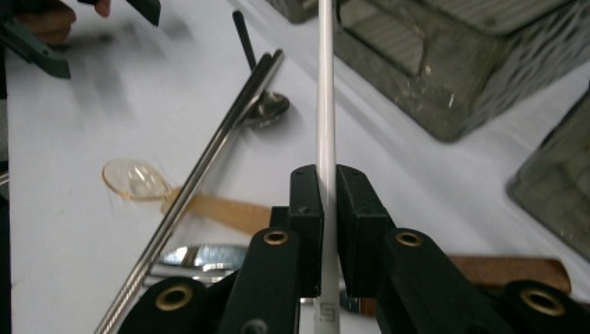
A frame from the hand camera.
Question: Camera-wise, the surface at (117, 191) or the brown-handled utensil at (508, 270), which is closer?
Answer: the brown-handled utensil at (508, 270)

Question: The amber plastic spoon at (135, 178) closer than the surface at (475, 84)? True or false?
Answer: false

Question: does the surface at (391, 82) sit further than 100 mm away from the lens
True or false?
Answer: true

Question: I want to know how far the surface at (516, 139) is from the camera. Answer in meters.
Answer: 0.19 m

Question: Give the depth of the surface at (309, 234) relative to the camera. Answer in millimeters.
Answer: 72 mm

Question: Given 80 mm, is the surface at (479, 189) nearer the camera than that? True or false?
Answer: false

